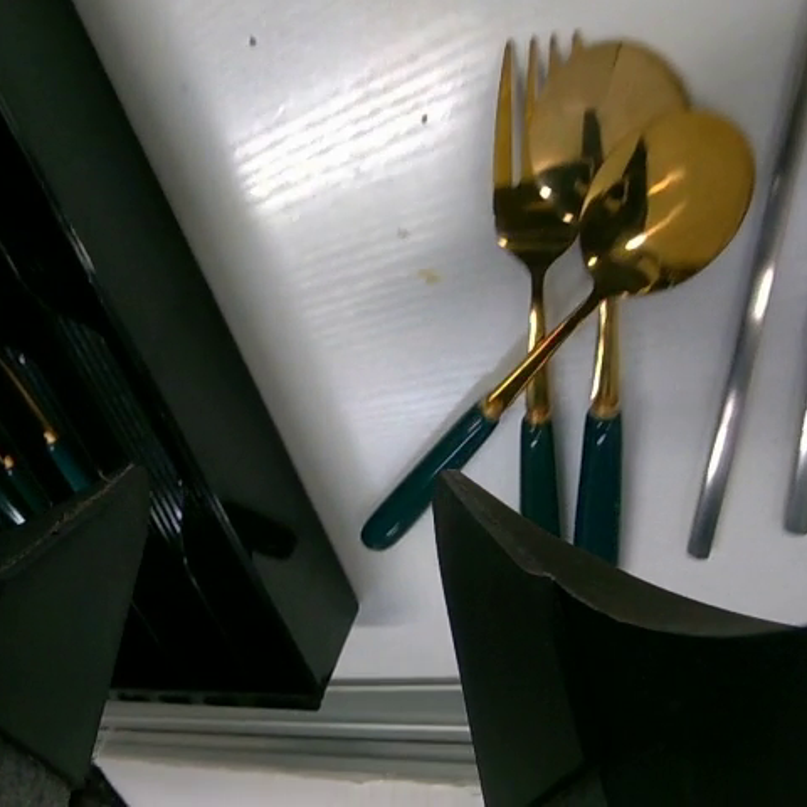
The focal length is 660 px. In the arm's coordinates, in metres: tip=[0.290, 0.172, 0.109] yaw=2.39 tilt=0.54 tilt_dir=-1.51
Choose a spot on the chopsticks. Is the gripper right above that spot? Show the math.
Chopsticks: pixel (754, 286)
Spot straight below the gripper: (410, 330)
Offset right in the image: about 0.096 m
Offset up in the image: about 0.028 m
Image right, in the arm's axes = (cos(yaw), sin(yaw)) = (cos(2.39), sin(2.39)) = (-0.731, 0.683)
Image up, in the arm's axes = (-sin(yaw), cos(yaw)) = (-0.683, -0.731)
Move = offset right * image right + offset up * image up = 0.096 * (-0.731, 0.683) + 0.028 * (-0.683, -0.731) = (-0.089, 0.045) m
Target = tip + move = (0.290, 0.172) + (-0.089, 0.045) = (0.201, 0.217) m
Distance to move = sqrt((-0.089)^2 + 0.045^2) = 0.100 m
Lined up (within 0.02 m)? 0.100 >= 0.02, so no
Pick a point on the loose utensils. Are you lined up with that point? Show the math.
Loose utensils: pixel (538, 221)
Spot straight below the gripper: (410, 330)
Offset right in the image: about 0.037 m
Offset up in the image: about 0.043 m
Image right, in the arm's axes = (cos(yaw), sin(yaw)) = (cos(2.39), sin(2.39)) = (-0.731, 0.683)
Image up, in the arm's axes = (-sin(yaw), cos(yaw)) = (-0.683, -0.731)
Move = offset right * image right + offset up * image up = 0.037 * (-0.731, 0.683) + 0.043 * (-0.683, -0.731) = (-0.056, -0.006) m
Target = tip + move = (0.290, 0.172) + (-0.056, -0.006) = (0.234, 0.166) m
Distance to move = sqrt((-0.056)^2 + (-0.006)^2) = 0.056 m
Lined up (within 0.02 m)? 0.056 >= 0.02, so no
